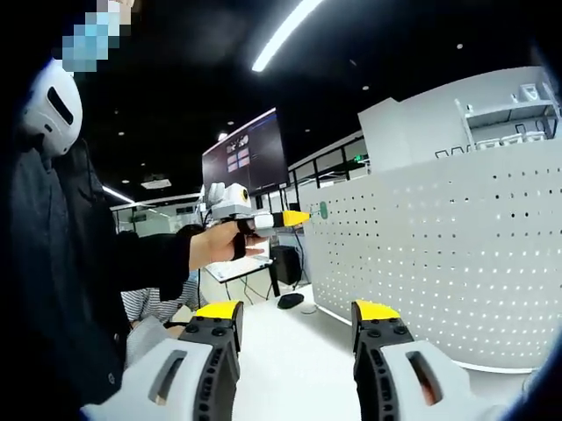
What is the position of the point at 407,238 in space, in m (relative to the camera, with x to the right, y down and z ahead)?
(0.197, 0.038, 0.272)

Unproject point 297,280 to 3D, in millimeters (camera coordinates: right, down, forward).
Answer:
(93, 1017, 2803)

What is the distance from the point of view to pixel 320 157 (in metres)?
4.564

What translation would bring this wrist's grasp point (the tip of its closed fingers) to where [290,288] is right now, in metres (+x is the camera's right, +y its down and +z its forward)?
(-0.028, 1.019, 2.447)

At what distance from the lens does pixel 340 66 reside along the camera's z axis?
1.626 meters

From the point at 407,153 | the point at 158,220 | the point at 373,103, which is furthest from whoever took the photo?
the point at 158,220

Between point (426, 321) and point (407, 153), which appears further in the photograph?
point (407, 153)

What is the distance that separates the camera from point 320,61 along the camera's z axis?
1560 mm

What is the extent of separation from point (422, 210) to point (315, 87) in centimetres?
249.3

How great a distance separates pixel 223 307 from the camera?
9.3 cm

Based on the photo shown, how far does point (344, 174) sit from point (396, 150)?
188.7 centimetres

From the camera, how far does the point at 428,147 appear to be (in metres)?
2.003

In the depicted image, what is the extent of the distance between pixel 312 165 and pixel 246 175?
4.220m

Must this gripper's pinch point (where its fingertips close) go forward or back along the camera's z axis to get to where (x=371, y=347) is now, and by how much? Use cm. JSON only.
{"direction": "back", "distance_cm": 7.2}

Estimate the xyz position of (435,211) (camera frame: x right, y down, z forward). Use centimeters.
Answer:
(21.8, -0.6, 22.1)

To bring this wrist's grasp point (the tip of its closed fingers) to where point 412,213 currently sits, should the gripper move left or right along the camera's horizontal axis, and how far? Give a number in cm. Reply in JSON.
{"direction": "right", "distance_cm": 18.6}

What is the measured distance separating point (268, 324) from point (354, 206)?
1.375ft

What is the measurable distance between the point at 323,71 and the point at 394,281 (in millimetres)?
2365

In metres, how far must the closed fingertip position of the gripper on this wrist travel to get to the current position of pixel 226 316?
0.063

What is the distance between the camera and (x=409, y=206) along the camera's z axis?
0.858 feet

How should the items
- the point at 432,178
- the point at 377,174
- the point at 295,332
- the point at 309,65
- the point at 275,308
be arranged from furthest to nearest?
the point at 309,65 > the point at 275,308 > the point at 295,332 > the point at 377,174 > the point at 432,178

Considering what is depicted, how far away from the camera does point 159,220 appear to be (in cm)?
479.0

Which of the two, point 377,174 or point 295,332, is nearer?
point 377,174

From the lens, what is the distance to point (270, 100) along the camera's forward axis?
87.87 inches

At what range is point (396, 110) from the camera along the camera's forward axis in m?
2.209

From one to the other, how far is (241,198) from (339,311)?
1.299ft
